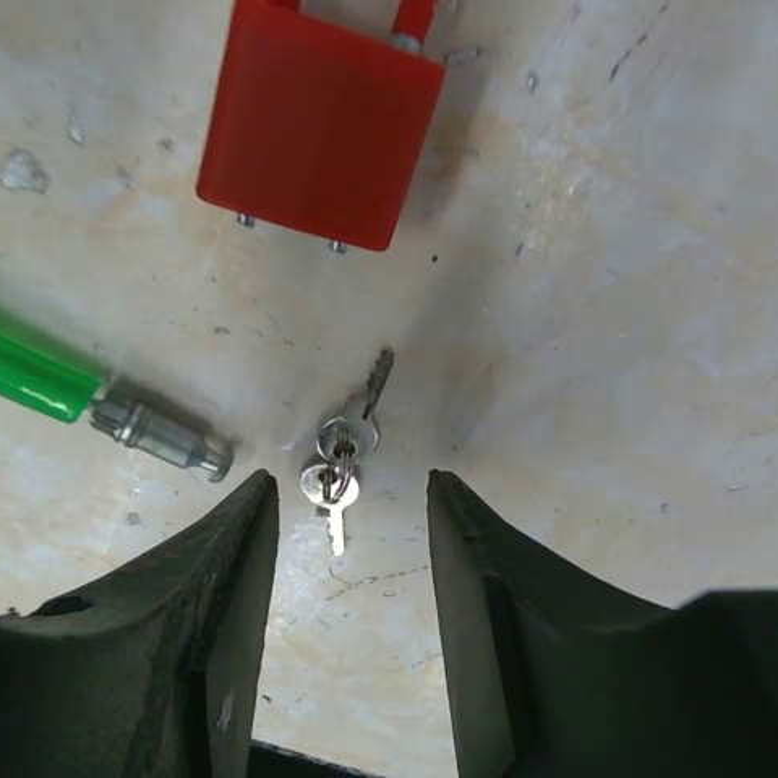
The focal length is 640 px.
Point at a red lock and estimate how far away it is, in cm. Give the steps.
Location: (324, 106)
Edge pixels: (217, 87), (426, 131)
Size in the image = √((426 - 217)² + (131 - 87)²) = 214 px
Physical size ≈ 3.2 cm
Distance = focal length · physical size / size in the image = 640 · 3.2 / 214 = 9.6 cm
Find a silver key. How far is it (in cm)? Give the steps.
Location: (313, 478)
Edge pixels: (317, 514), (357, 495)
Size in the image = √((357 - 317)² + (514 - 495)²) = 44 px
Physical size ≈ 1.2 cm
Distance = focal length · physical size / size in the image = 640 · 1.2 / 44 = 17.5 cm
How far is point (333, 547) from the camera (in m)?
0.172
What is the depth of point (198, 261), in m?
0.130
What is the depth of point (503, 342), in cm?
13.8
